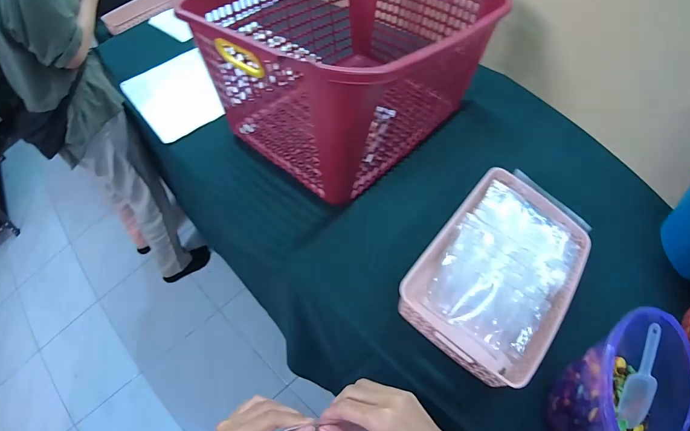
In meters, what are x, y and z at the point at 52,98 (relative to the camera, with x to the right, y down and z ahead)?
(-0.620, -0.264, 0.586)

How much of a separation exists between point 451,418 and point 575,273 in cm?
30.2

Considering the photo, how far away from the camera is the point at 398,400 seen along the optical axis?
0.822 feet

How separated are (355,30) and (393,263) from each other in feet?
2.085

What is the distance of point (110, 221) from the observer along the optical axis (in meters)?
1.490

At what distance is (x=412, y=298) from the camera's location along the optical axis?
549mm

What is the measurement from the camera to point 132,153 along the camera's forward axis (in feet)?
2.919

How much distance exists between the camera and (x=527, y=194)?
0.600 meters

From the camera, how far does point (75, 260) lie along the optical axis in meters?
1.360

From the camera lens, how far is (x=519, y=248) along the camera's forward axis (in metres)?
0.544

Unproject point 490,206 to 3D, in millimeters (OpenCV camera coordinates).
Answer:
(243, -17, 585)

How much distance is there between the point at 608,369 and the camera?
329mm

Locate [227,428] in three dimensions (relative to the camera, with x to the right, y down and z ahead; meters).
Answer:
(-0.087, 0.165, 0.242)

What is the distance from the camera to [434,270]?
559 mm
